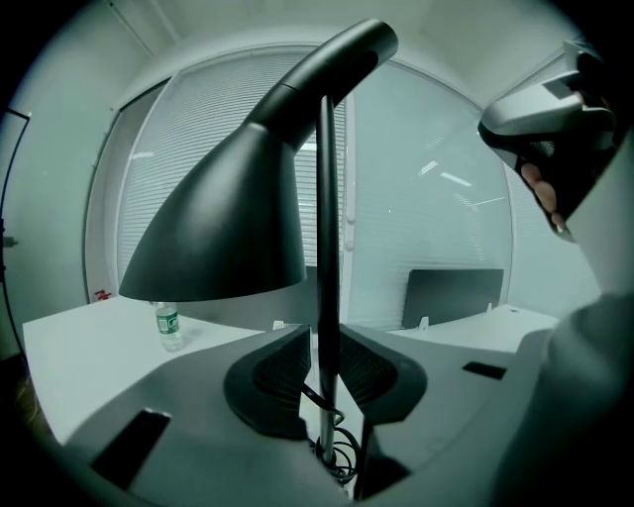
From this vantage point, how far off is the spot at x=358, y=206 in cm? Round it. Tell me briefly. Looks like 52 cm.
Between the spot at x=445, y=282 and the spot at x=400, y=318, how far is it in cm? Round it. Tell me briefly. Around 24 cm, point to point.
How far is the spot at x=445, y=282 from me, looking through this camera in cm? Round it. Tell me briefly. About 50 cm from the camera.
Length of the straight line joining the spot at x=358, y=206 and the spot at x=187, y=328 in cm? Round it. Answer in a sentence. They're about 78 cm apart.
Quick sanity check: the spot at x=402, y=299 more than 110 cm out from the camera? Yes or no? no
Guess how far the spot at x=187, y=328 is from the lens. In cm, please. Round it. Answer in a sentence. It's about 41 cm away.
